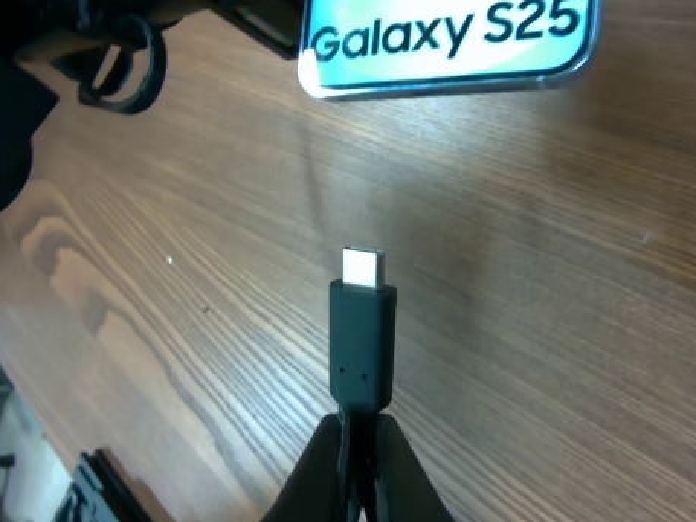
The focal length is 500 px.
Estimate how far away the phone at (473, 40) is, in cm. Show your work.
Physical span ≈ 6.9 cm
Opposite edges: (301, 40), (596, 40)
Apparent span = 596 − 301 = 295 px
Distance from the camera = focal length × physical span ÷ apparent span = 500 × 6.9 ÷ 295 = 11.7 cm
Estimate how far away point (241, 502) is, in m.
0.36
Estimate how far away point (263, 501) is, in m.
0.35
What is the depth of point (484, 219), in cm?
27.5
